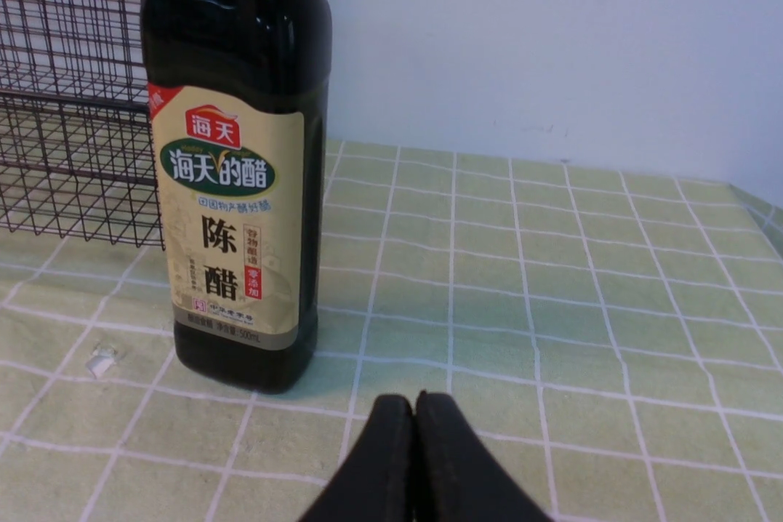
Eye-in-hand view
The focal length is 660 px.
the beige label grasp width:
6.3cm.
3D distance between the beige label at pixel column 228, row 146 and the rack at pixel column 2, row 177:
31.3cm.
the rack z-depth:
48.0cm.
